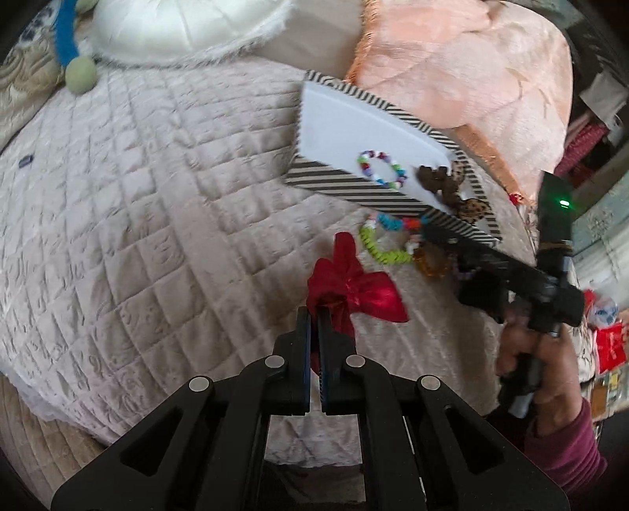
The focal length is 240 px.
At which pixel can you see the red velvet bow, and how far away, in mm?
(354, 292), 140 mm

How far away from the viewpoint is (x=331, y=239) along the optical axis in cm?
20.7

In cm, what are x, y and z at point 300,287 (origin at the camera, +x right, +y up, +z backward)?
(-0.8, -2.2, -17.6)

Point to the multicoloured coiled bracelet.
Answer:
(386, 243)

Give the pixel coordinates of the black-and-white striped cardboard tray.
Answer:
[346,188]

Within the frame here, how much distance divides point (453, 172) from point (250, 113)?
12.48 inches

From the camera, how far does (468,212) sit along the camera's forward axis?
28.7 cm

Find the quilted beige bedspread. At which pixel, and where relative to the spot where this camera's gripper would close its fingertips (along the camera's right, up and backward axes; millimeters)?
(157, 197), offset (-123, 83, -31)

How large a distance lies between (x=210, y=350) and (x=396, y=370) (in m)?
0.142

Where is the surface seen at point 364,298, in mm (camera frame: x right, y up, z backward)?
(31, -24, -140)

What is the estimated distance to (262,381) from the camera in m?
0.067

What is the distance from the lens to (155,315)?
0.130 metres

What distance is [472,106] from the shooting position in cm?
37.2

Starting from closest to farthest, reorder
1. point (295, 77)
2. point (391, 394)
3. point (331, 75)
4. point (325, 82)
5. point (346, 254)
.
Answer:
point (391, 394) < point (346, 254) < point (325, 82) < point (295, 77) < point (331, 75)

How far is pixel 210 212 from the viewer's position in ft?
0.564

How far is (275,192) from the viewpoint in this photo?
0.210 m

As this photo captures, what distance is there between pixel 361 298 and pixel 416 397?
80 millimetres

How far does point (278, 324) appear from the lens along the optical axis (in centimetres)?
15.8

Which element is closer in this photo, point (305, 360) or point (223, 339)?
point (305, 360)

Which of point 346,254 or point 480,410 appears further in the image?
point 480,410

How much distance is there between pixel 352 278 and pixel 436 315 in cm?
12.7
